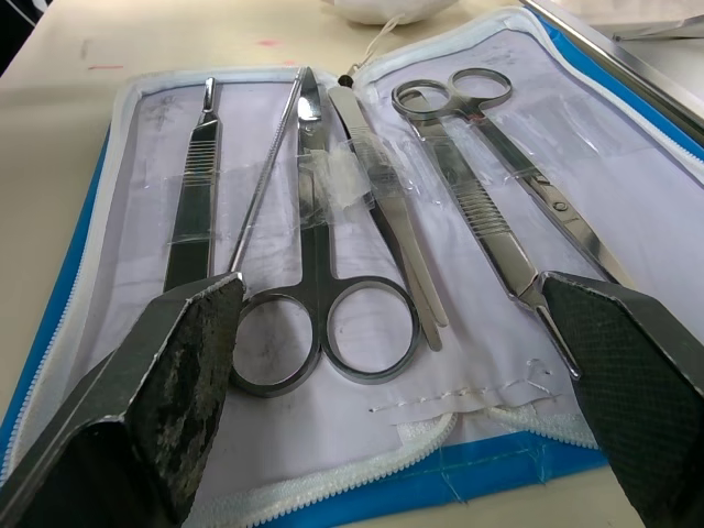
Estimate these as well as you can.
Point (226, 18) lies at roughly 25.6 cm from the camera.
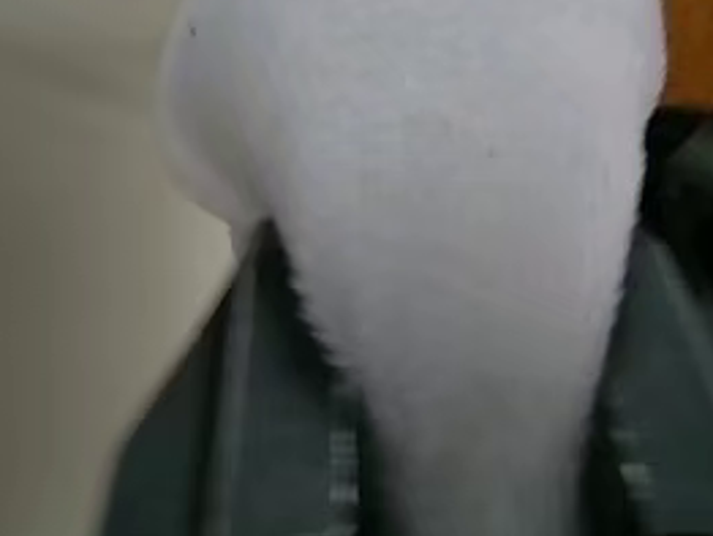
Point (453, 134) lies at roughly 6.1 cm from the camera.
